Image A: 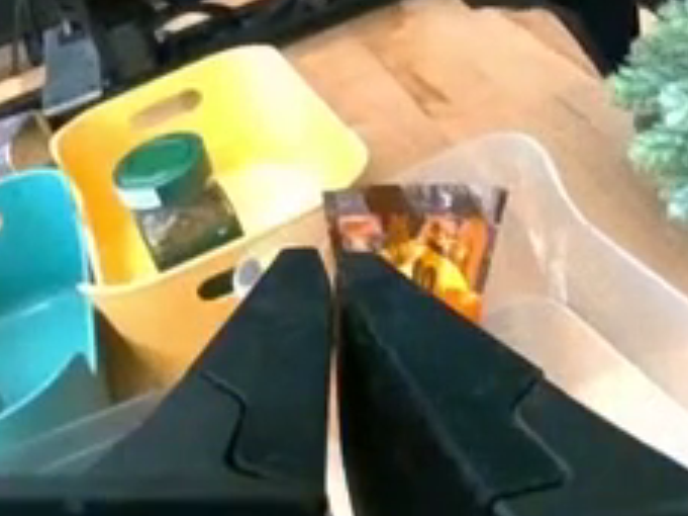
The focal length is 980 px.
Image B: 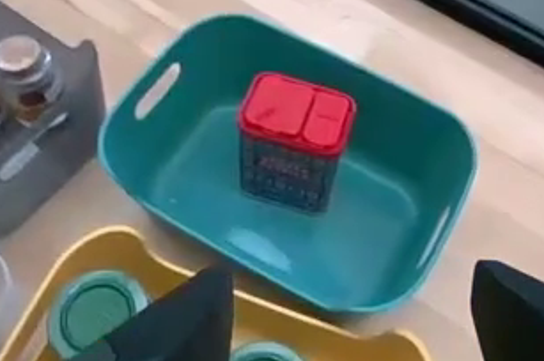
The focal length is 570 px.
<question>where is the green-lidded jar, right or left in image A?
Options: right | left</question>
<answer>left</answer>
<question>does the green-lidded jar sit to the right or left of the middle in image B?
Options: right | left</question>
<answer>left</answer>
